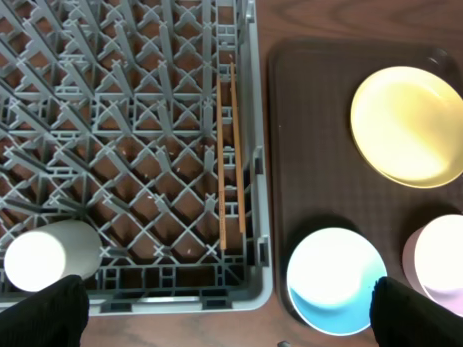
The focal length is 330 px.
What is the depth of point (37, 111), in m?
0.433
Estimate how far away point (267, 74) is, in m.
0.484
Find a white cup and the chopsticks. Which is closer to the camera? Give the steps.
White cup: pixel (53, 257), depth ≈ 30.5 cm
Chopsticks: pixel (221, 160), depth ≈ 42.9 cm
Comparison: 30.5 < 42.9
Closer to the camera: white cup
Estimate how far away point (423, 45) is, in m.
0.511
